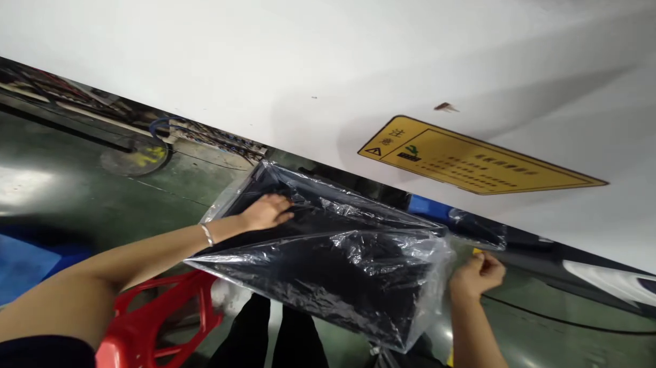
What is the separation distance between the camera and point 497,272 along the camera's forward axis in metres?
0.398

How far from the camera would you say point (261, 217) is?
0.356 m

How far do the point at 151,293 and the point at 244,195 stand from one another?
1.215m

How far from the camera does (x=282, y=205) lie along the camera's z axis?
1.303 feet

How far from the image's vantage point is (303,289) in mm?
392

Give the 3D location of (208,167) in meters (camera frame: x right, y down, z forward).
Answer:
(-0.806, -0.144, 1.047)

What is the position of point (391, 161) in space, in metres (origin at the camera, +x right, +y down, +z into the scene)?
(0.065, -0.032, 0.183)

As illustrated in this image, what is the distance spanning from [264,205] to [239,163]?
900 millimetres

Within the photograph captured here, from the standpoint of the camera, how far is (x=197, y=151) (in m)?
1.066

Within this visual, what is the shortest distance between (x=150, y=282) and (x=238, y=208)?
1.022 m

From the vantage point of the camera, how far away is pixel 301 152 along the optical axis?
236 mm

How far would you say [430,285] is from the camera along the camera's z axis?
426mm

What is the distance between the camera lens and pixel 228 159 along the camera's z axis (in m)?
1.090

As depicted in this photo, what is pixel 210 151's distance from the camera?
1.087 meters

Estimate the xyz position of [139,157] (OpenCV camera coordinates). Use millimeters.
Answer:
(-1212, -226, 949)
